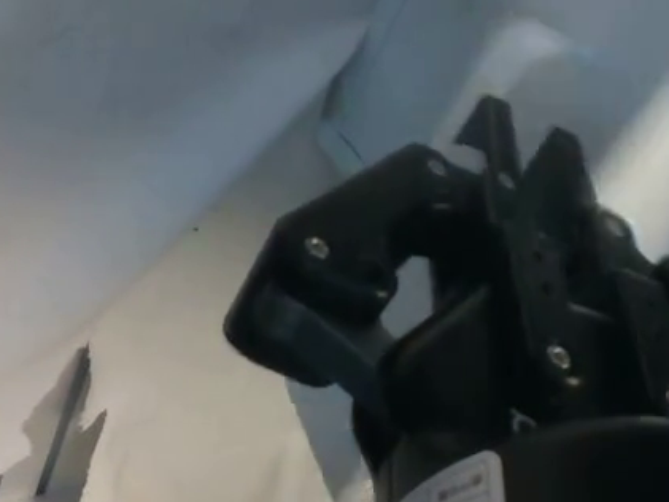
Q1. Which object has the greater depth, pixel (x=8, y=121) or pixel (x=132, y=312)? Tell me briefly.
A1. Comparing how far pixel (x=8, y=121) and pixel (x=132, y=312) are from the camera, the farther is pixel (x=132, y=312).

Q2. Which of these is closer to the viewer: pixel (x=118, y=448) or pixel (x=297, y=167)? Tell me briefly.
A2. Between pixel (x=118, y=448) and pixel (x=297, y=167), the one that comes first in depth is pixel (x=297, y=167).

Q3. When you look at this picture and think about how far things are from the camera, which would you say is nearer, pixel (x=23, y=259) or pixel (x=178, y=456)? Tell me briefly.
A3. Checking pixel (x=23, y=259) against pixel (x=178, y=456), the one with less depth is pixel (x=23, y=259).

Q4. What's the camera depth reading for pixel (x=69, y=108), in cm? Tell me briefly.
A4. The distance from the camera to pixel (x=69, y=108) is 52.4cm.

